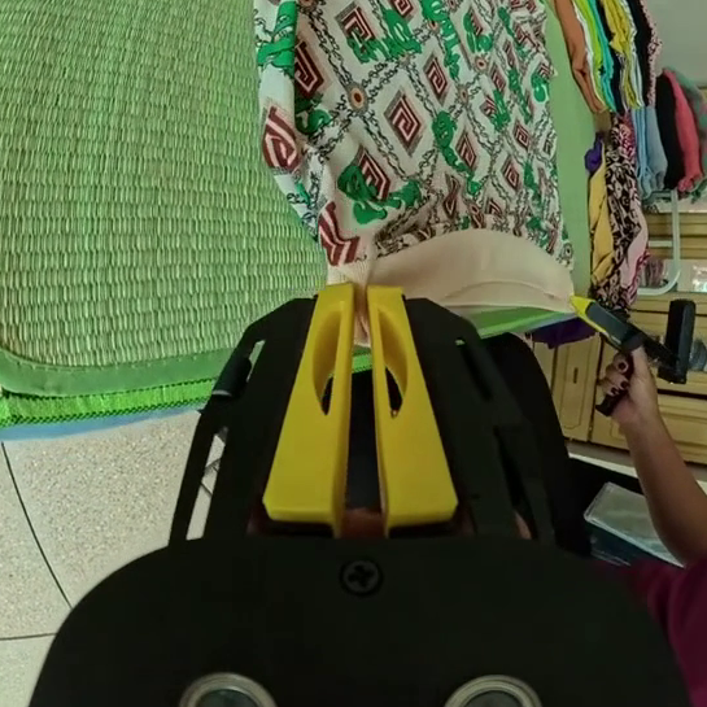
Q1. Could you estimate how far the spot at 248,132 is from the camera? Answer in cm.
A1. 21.7 centimetres

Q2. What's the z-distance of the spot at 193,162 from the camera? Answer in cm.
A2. 19.6 centimetres

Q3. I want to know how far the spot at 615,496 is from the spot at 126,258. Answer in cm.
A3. 156.5 centimetres

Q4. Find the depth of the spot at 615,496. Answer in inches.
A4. 43.6 inches

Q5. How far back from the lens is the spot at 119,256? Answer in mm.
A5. 177 millimetres

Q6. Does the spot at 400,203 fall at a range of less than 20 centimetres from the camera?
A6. no

